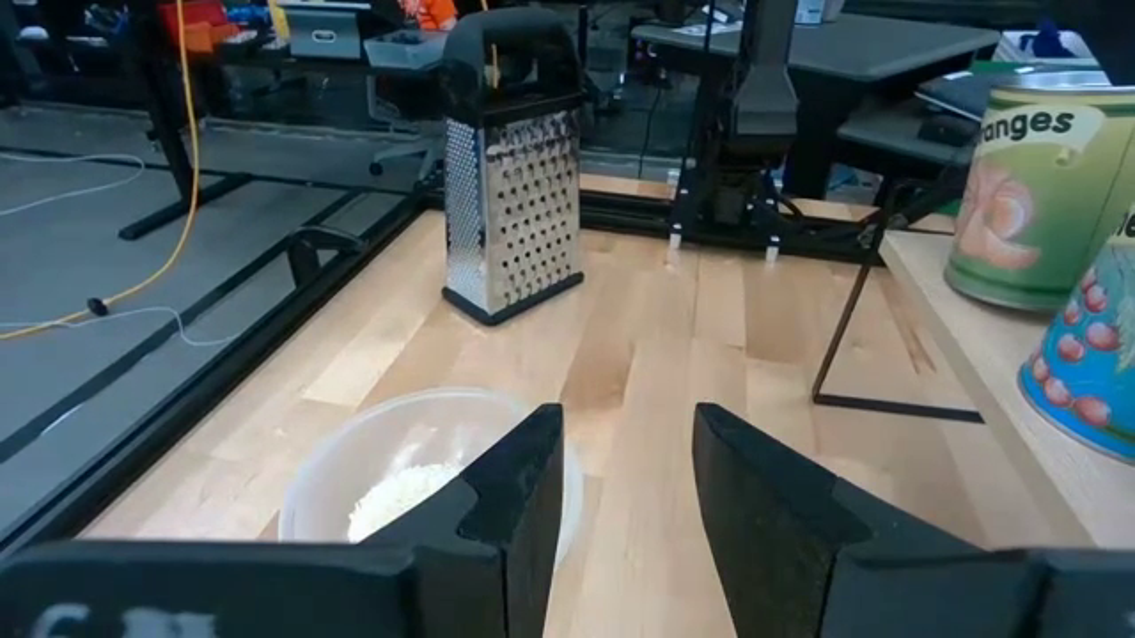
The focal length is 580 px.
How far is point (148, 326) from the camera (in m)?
1.939
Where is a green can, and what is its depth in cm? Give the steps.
Pixel: (1031, 178)
Opposite edges: (1020, 309), (1082, 71)
Apparent size = √((1082 - 1020)² + (309 - 71)²) = 246 px
True size ≈ 11.0 cm
Depth = focal length × true size / apparent size = 580 × 11.0 / 246 = 25.9 cm
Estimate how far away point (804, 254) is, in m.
0.637
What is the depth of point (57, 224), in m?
2.530
